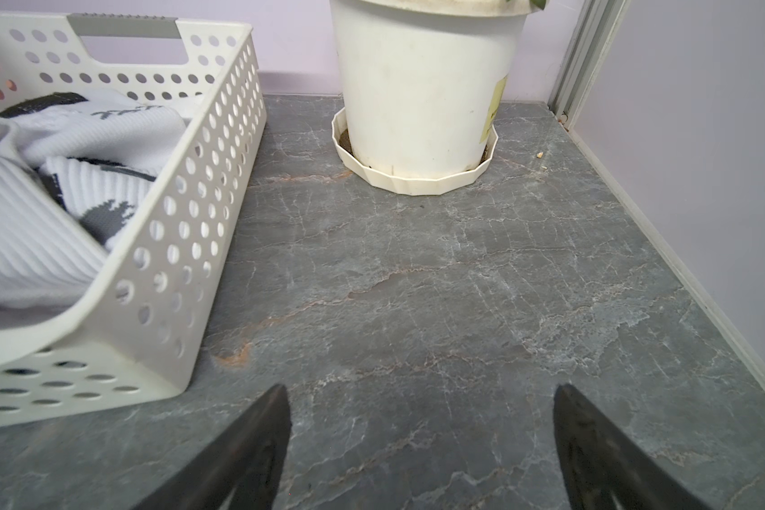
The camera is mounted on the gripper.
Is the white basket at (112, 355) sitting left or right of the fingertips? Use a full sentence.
Relative to the end effector, the white basket at (112, 355) falls on the left.
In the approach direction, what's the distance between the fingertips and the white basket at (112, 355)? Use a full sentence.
The forward offset of the white basket at (112, 355) from the gripper's fingertips along the tool axis is 2 cm.
